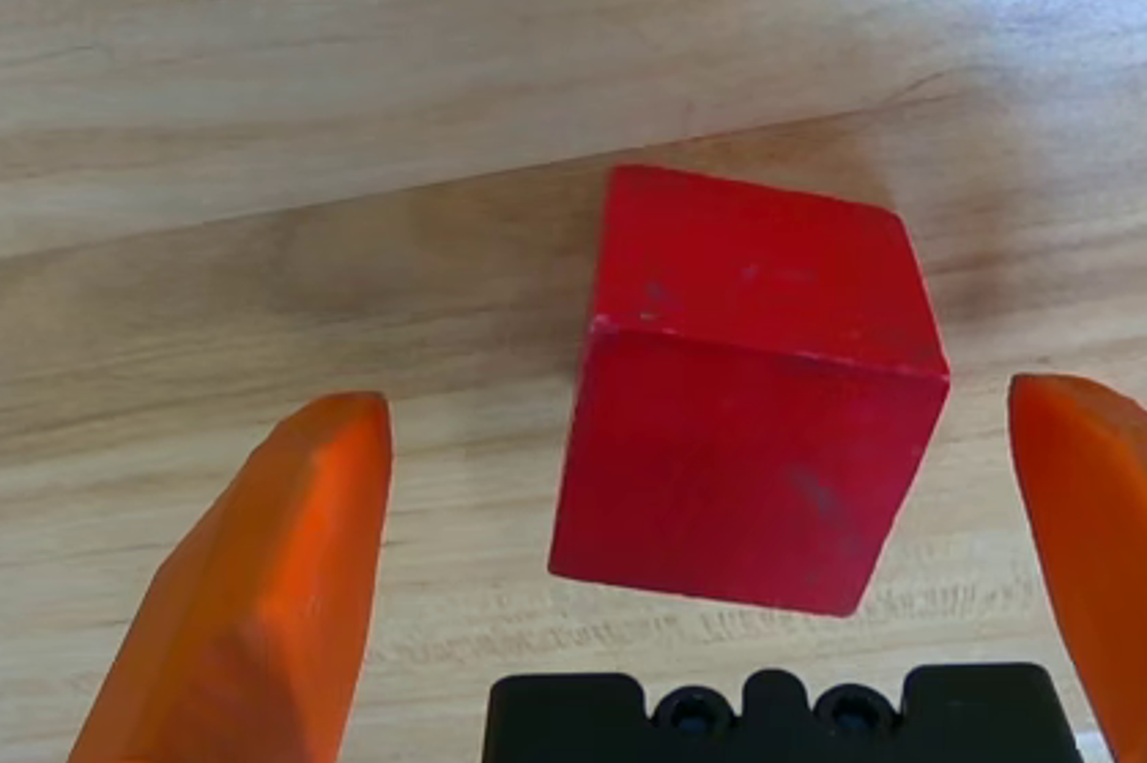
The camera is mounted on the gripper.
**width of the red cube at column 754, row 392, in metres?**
0.040 metres

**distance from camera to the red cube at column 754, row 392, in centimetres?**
11.9 centimetres

